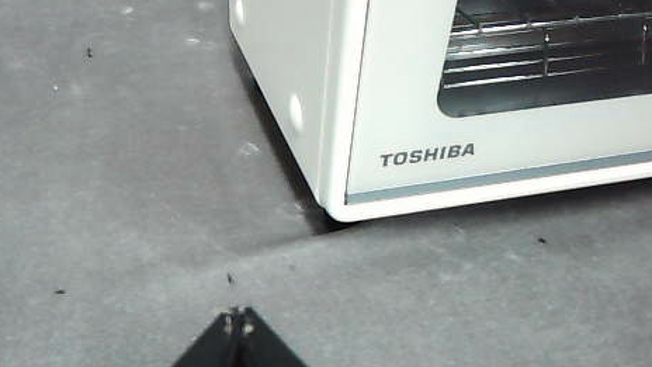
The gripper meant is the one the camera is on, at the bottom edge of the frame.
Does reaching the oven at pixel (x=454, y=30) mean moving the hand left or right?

right

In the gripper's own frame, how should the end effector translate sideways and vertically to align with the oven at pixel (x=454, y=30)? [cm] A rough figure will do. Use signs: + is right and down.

(8, -5)

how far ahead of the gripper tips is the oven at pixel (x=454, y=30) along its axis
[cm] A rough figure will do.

14

